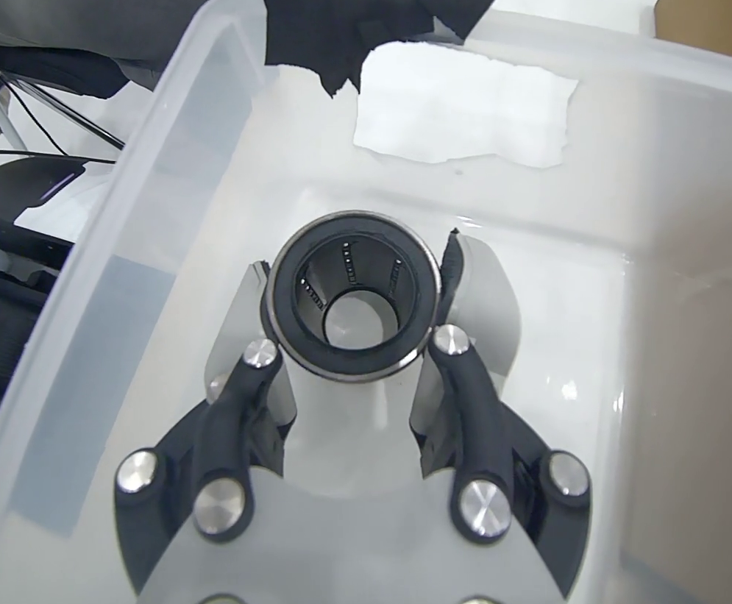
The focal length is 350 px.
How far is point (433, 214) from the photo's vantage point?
17.9 cm

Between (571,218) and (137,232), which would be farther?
(571,218)

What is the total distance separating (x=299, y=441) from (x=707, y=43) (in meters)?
0.27

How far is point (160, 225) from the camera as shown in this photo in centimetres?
9.9

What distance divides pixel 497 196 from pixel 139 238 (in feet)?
0.46

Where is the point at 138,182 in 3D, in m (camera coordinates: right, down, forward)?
(-0.058, -0.030, 0.086)

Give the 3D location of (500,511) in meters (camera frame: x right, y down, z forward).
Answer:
(0.022, 0.034, 0.059)

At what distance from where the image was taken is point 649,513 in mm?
129

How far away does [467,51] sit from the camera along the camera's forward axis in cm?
9.2

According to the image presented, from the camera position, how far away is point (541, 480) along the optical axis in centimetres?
7.0

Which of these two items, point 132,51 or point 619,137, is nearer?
point 619,137

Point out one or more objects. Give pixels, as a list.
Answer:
- black cylindrical bearing [354,302]

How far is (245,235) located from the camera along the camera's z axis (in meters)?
0.18

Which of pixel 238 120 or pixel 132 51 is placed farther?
pixel 132 51

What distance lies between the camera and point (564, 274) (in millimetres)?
168

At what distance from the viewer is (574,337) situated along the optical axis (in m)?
0.16

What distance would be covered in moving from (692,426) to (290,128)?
0.634 feet

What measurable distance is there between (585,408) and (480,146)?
0.12 meters
